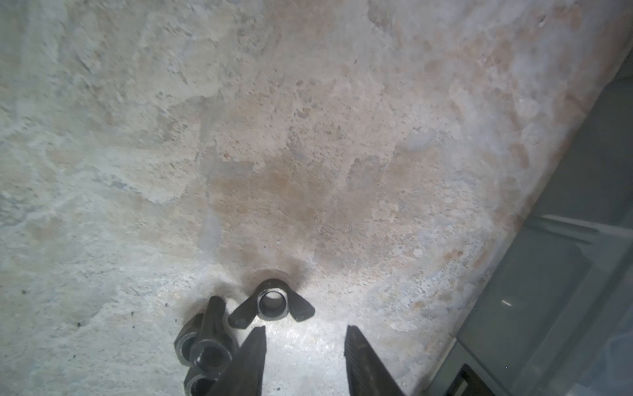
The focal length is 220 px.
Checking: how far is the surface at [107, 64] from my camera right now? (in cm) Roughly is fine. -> about 9 cm
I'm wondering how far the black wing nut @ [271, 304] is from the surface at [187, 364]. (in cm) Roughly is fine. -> about 5 cm
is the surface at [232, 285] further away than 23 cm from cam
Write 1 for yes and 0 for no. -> 0
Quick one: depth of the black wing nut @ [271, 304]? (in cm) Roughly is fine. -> about 11 cm
